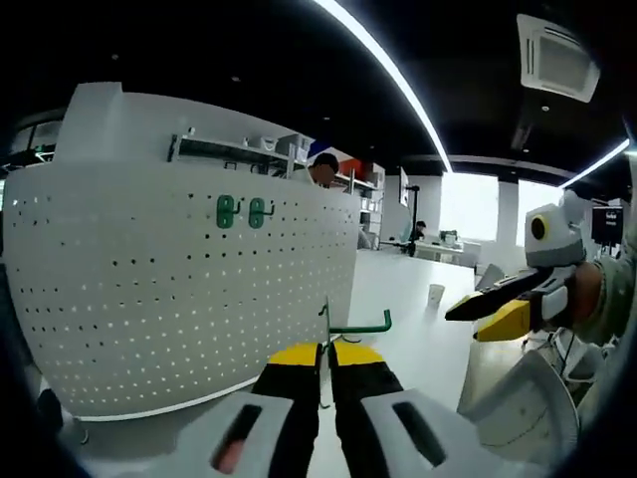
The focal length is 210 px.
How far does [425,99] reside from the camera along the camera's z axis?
2.253 m

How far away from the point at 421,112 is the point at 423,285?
7.990ft

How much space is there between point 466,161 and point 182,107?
593.3 centimetres

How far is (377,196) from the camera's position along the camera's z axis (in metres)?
4.908

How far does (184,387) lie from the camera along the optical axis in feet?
0.721

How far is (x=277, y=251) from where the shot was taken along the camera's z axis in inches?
13.31

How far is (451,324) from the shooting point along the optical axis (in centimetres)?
59.2

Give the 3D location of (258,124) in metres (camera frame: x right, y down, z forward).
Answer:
(-0.991, -1.851, 2.822)

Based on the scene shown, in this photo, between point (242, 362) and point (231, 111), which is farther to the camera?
point (231, 111)

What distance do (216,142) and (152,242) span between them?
2.244 meters

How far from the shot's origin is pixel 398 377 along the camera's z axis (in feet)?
1.183

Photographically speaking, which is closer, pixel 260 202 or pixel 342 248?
pixel 260 202

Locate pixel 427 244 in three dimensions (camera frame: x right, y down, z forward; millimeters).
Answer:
(1871, 18, 3400)

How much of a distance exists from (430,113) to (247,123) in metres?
2.905

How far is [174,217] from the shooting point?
20.6cm

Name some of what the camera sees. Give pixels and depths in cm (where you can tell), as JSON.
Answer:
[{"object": "white pegboard panel", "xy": [179, 289], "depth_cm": 22.0}, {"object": "green hook assembly", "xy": [364, 329]}]

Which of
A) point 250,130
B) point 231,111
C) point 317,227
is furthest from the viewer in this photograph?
point 250,130

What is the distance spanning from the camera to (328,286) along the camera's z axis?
46.4 centimetres
